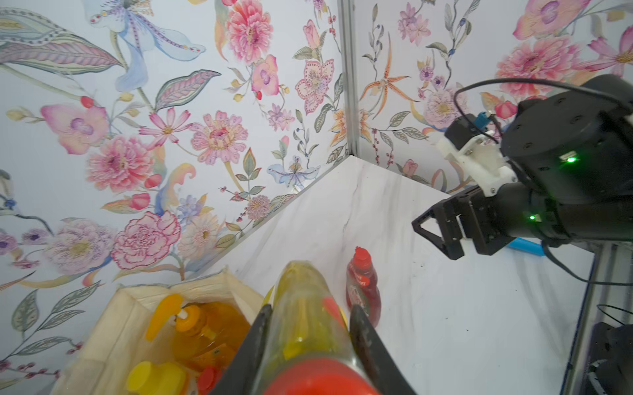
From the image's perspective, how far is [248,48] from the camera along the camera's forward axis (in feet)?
1.825

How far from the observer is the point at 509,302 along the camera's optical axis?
45.9 centimetres

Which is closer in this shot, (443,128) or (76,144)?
(76,144)

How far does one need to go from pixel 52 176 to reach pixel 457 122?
2.187 feet

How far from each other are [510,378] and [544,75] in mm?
548

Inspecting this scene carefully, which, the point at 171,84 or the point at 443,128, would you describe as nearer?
the point at 171,84

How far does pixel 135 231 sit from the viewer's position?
1.739ft

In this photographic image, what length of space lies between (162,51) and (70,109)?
189mm

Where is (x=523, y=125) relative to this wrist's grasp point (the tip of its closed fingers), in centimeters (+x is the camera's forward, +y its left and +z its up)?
(8.8, -17.4, 10.2)

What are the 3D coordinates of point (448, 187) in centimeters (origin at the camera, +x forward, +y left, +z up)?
(74.0, -44.9, 1.5)

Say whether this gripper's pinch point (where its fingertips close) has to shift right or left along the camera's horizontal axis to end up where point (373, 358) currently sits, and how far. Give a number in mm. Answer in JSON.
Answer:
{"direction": "right", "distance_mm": 18}

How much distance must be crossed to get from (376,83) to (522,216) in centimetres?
63.8

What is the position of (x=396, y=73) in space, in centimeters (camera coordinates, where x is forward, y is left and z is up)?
(67.5, -25.2, 34.0)

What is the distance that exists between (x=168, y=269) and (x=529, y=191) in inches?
30.04

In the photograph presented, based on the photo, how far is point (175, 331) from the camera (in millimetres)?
326

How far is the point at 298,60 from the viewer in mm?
657

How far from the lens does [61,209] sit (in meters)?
0.427

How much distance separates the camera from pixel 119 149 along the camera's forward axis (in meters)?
0.456

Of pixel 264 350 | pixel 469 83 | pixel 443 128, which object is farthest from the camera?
pixel 443 128

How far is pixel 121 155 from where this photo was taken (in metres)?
0.461

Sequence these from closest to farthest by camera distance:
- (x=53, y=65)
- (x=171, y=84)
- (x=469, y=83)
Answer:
(x=53, y=65), (x=171, y=84), (x=469, y=83)

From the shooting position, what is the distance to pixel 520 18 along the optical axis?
1.435 ft

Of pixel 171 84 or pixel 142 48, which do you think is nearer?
pixel 142 48

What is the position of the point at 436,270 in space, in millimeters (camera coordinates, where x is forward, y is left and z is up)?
(532, -296, -174)

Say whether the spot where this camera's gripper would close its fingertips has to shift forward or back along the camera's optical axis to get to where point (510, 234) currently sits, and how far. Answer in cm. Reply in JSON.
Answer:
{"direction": "forward", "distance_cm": 14.4}

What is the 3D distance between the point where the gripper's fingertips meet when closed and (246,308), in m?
0.234

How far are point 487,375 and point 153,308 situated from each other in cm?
55.6
